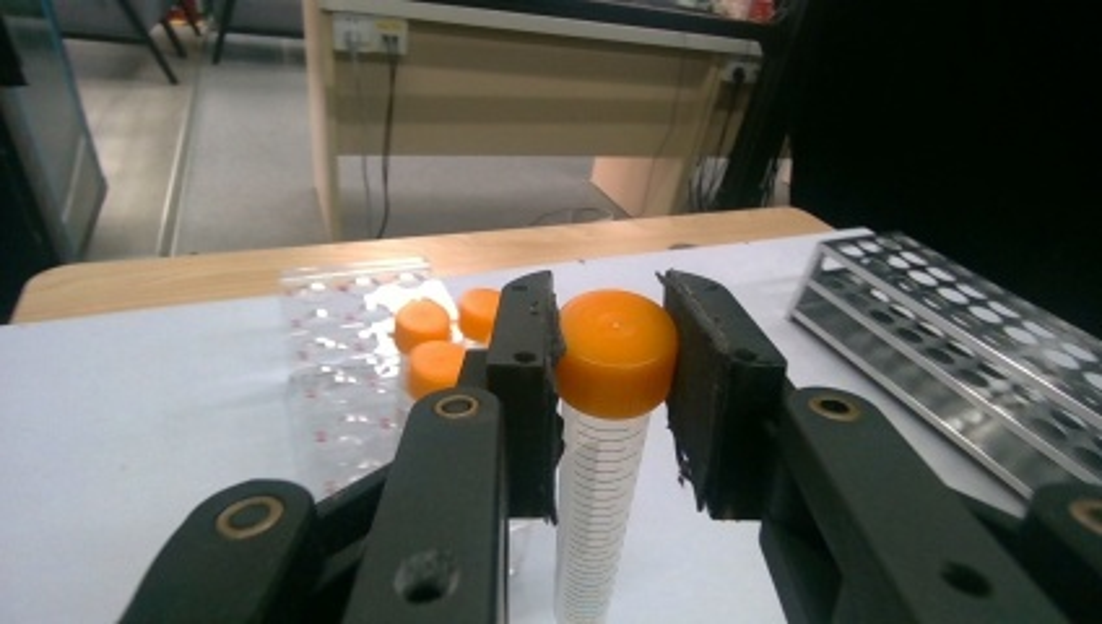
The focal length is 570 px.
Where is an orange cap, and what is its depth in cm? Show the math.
Position in the image: (614, 391)
Opposite edges: (566, 349), (675, 360)
Size in pixels = √((675 − 566)² + (360 − 349)²) = 110 px
Real size ≈ 1.9 cm
Depth = focal length × real size ÷ size in pixels = 570 × 1.9 ÷ 110 = 9.8 cm
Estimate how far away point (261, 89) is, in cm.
286.0
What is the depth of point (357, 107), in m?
1.42
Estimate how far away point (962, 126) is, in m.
1.08
